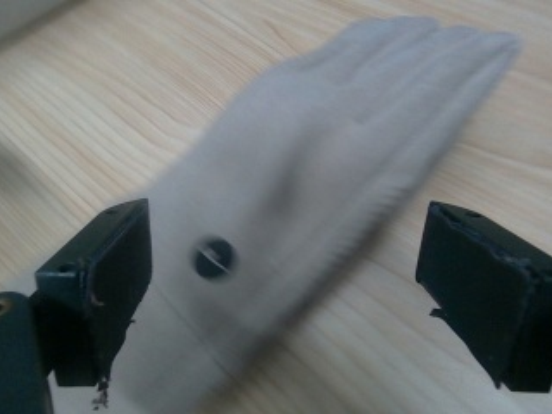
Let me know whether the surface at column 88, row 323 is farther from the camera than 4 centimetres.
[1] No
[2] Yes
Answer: [2] Yes
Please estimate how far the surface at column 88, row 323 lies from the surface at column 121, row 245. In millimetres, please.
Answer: 18 millimetres
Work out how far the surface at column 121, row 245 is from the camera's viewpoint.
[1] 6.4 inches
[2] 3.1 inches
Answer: [2] 3.1 inches
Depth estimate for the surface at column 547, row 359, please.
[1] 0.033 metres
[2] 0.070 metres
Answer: [2] 0.070 metres
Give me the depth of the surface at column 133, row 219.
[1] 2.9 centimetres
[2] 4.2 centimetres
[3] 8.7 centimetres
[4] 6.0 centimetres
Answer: [3] 8.7 centimetres
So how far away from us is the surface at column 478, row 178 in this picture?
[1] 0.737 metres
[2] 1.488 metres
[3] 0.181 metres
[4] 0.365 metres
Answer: [3] 0.181 metres
